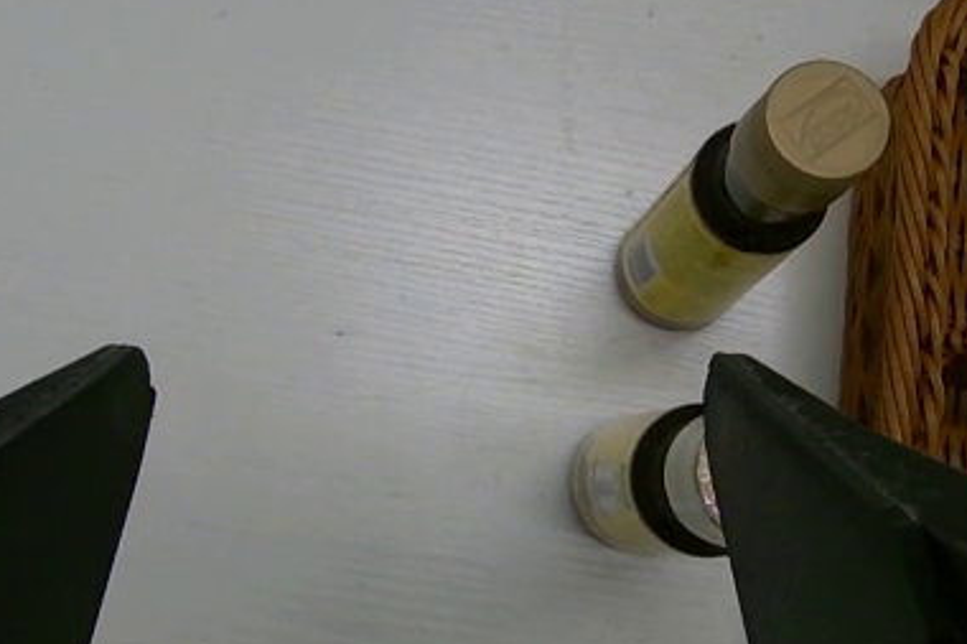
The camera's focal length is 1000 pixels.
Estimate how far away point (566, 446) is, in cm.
34.6
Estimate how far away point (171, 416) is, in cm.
34.8
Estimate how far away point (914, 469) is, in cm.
9.6
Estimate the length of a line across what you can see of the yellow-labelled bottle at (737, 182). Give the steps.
Real size ≈ 3.5 cm
Edge pixels: (702, 147), (800, 244)
Apparent size = √((800 - 702)² + (244 - 147)²) = 138 px
